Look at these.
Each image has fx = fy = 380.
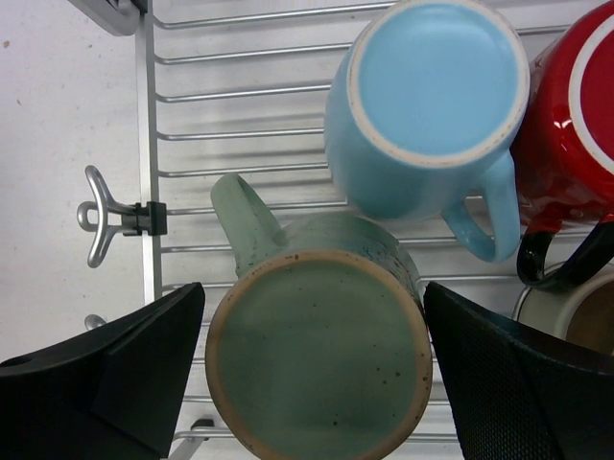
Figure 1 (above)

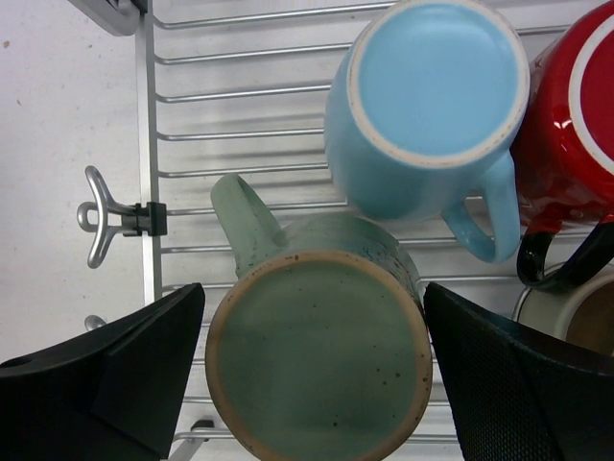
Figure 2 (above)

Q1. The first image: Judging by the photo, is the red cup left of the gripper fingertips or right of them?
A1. right

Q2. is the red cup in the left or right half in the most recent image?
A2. right

